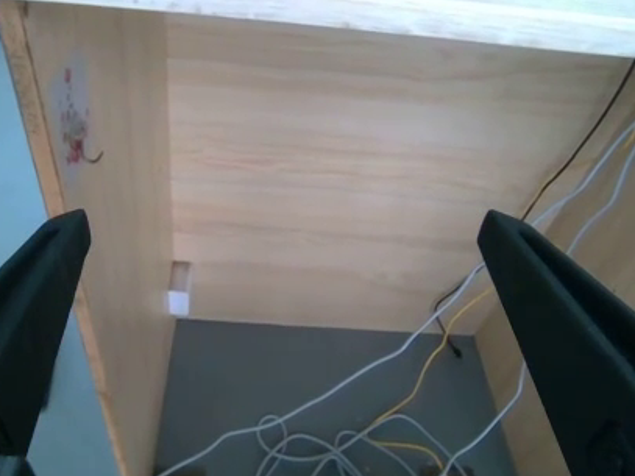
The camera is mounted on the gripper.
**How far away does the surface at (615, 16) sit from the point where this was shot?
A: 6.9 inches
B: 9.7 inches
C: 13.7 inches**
B

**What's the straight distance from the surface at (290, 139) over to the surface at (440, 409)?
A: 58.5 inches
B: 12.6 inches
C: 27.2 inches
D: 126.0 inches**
C

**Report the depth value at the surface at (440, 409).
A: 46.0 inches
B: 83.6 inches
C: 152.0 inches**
A

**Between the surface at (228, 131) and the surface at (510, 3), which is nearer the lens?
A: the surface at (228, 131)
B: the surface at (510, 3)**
B

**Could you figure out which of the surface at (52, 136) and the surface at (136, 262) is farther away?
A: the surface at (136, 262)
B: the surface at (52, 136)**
A

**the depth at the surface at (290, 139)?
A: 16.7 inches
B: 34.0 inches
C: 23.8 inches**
B

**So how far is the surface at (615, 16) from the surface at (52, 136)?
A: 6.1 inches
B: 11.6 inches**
B

